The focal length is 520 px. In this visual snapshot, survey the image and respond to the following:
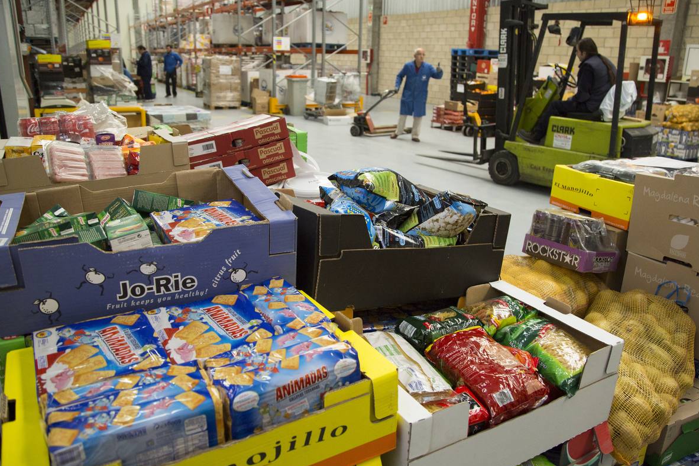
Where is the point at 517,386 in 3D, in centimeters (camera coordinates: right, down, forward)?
(47, 43, 147)

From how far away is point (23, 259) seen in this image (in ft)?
3.78

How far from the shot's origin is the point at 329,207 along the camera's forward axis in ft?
6.09

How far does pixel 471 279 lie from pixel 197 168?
4.04ft

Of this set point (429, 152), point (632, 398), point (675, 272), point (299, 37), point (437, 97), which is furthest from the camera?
point (437, 97)

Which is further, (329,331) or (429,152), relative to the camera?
(429,152)

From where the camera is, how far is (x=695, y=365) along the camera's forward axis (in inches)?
93.1

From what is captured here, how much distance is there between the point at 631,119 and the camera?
6625 millimetres

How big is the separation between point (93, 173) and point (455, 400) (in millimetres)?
1648

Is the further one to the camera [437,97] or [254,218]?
[437,97]

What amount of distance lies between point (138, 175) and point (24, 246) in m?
0.96

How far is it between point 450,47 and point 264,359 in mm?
16010

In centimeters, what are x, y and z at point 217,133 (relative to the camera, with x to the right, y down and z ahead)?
(-61, -46, 240)

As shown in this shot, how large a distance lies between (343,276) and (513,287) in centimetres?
76

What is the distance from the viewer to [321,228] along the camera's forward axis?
1530mm

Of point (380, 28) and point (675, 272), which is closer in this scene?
point (675, 272)

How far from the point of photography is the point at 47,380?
1.02m

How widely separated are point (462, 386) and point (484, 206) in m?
0.70

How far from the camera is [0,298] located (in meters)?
1.14

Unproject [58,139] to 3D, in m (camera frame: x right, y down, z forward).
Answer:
(-1.54, -0.50, 2.78)

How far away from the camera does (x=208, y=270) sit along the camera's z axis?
1379 millimetres

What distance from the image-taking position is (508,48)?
6819 millimetres

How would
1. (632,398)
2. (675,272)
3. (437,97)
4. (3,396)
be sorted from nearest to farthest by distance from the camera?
(3,396) < (632,398) < (675,272) < (437,97)
